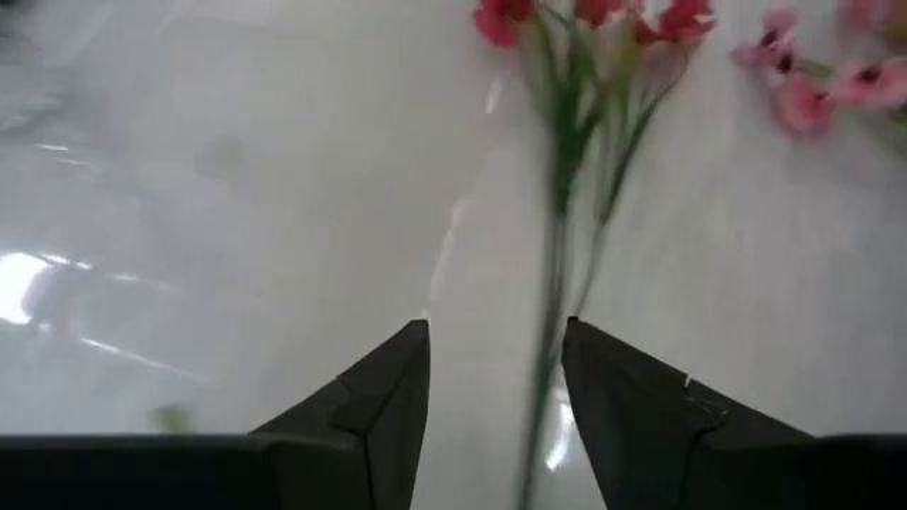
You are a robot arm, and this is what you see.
The fingertips would draw even with the red spray located at [571, 111] after a forward move of 18.5 centimetres.
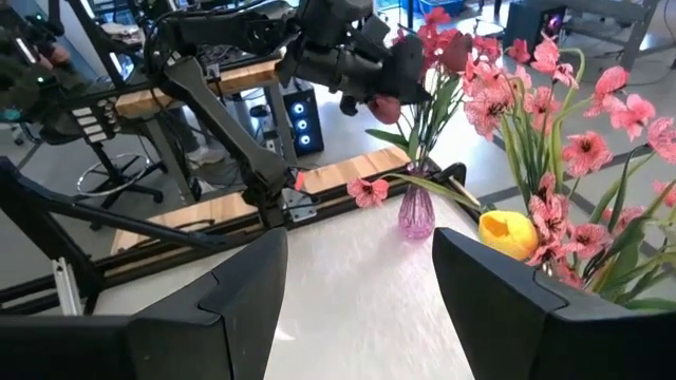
The fingertips would draw even with the flowers located at [549, 158] after a forward move of 15.4 centimetres.
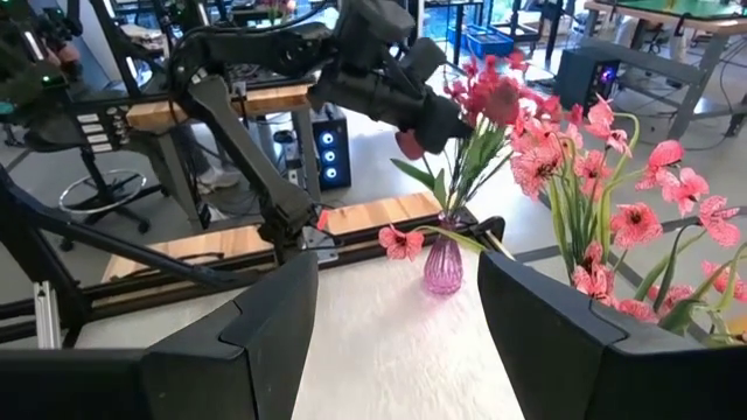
The fingertips would draw even with the loose blossom located at [403, 242] after a forward move of 18.0 centimetres.
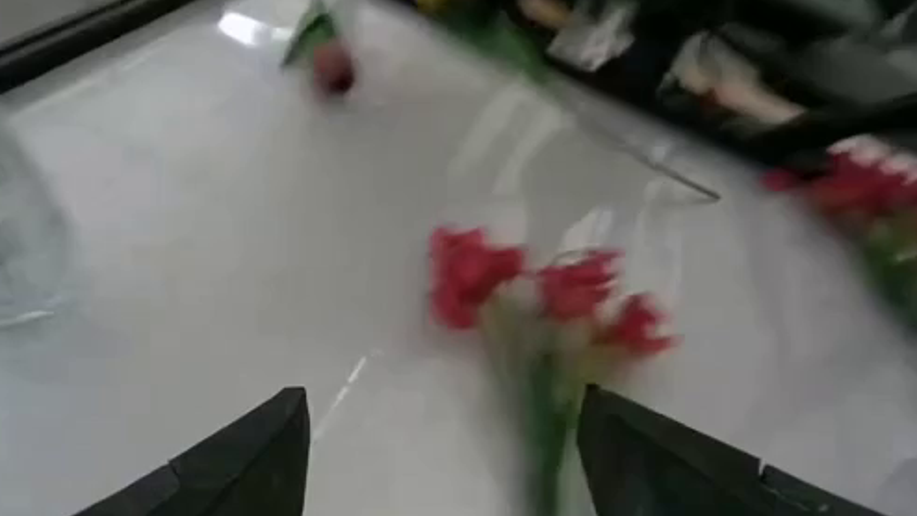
The fingertips would draw even with the red spray located at [548, 301] after a forward move of 21.8 centimetres.
